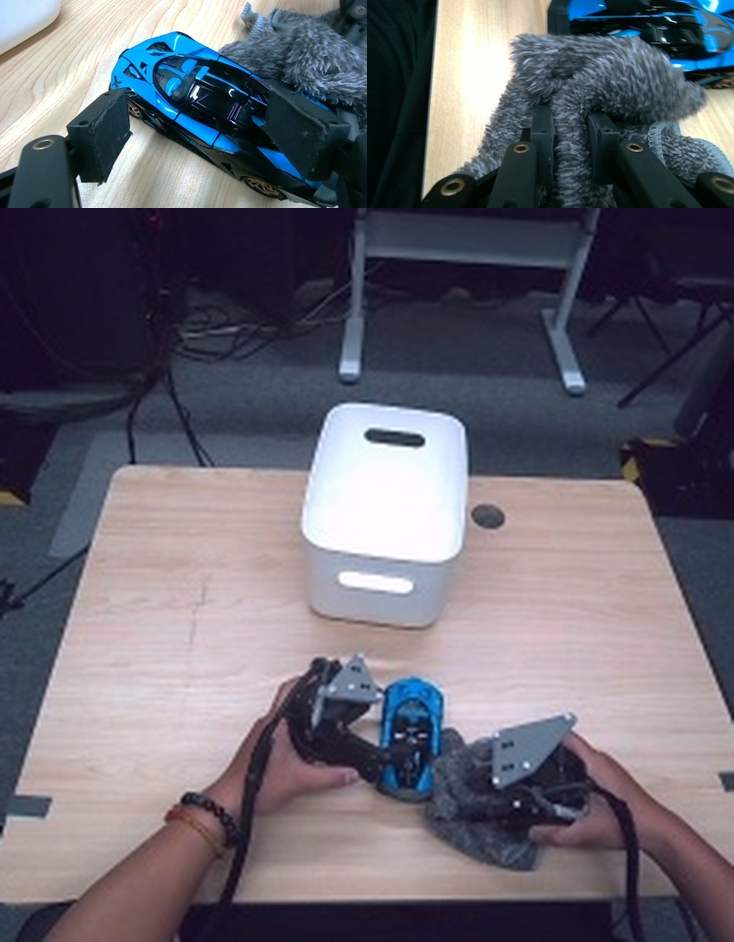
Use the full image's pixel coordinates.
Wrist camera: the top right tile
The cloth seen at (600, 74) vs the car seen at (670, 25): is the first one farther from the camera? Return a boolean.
False
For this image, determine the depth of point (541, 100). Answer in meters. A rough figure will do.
About 0.09 m.
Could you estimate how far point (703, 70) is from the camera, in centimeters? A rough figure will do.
About 12 cm.
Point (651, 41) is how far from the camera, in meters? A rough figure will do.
About 0.12 m.
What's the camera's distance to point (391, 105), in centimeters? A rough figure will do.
About 18 cm.
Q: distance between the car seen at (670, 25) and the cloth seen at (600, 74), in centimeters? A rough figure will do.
About 7 cm.
